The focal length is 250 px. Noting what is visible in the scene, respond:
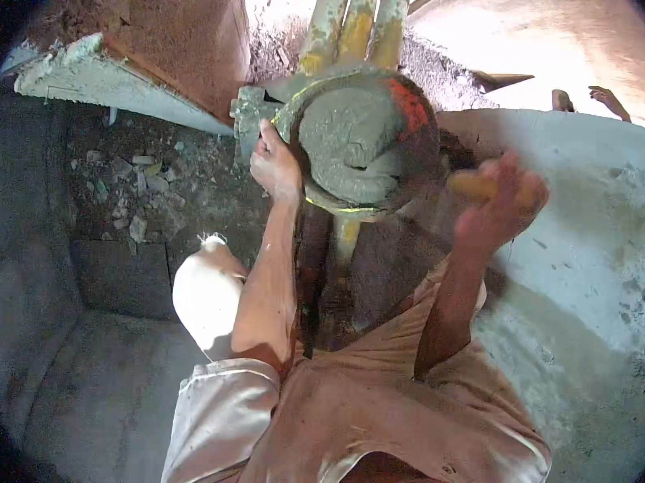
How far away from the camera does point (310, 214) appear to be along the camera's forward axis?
64.7 centimetres

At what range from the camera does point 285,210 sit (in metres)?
0.360

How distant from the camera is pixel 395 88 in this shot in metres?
0.389

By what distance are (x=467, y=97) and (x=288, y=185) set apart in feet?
8.738

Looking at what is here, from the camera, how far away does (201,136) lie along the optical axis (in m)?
1.616

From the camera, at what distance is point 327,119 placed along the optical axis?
425 millimetres

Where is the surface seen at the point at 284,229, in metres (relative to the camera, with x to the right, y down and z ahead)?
(-0.054, -0.017, 0.346)

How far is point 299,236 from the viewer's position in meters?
0.658

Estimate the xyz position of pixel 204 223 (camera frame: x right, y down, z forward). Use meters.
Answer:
(-1.010, -0.157, 1.944)

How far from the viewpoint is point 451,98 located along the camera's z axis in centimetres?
193.0

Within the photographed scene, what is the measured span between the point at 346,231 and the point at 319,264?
0.382 feet

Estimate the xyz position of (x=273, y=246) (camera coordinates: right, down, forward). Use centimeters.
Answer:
(-6.6, 0.7, 32.9)

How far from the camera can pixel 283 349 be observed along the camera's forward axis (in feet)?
0.885

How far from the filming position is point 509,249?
0.578 m

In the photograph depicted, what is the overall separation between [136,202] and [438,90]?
2.876 metres

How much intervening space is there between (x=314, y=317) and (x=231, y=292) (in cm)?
43.0
